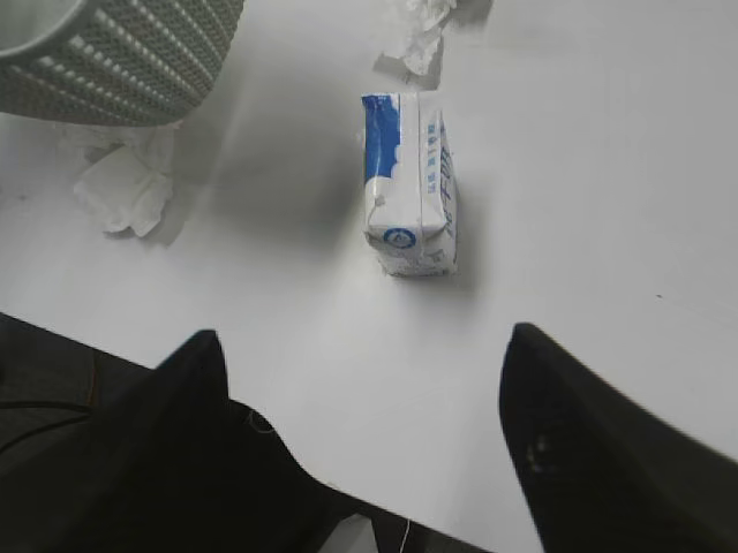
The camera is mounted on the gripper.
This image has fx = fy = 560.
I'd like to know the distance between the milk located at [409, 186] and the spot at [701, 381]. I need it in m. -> 0.177
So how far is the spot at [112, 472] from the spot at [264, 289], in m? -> 0.256
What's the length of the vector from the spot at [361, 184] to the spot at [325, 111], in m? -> 0.055
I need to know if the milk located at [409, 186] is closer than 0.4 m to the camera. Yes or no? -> yes
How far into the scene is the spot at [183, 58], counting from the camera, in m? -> 0.229
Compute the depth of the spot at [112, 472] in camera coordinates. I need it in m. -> 0.071
